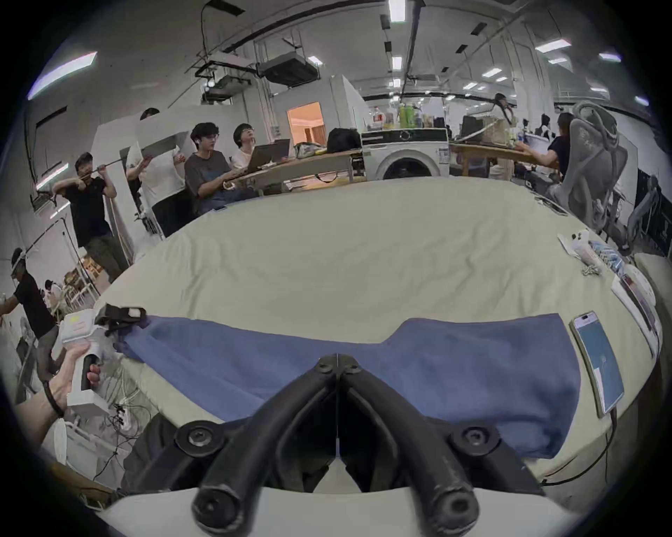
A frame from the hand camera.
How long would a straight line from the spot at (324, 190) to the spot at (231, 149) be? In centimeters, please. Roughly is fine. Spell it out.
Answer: five hundred forty-three centimetres
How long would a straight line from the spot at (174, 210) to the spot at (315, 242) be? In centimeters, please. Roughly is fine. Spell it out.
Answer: one hundred seventy centimetres
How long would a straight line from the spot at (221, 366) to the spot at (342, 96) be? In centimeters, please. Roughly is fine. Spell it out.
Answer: six hundred sixty-three centimetres
